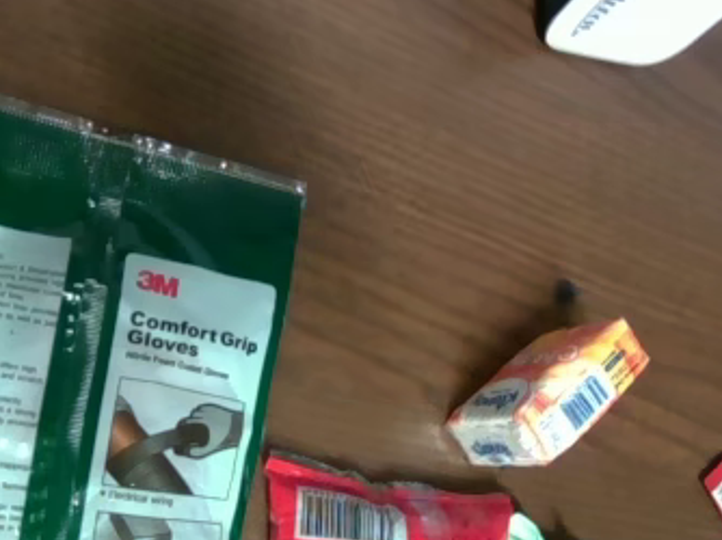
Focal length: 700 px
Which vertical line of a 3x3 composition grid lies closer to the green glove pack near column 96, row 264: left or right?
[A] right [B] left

B

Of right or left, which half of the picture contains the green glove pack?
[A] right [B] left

B

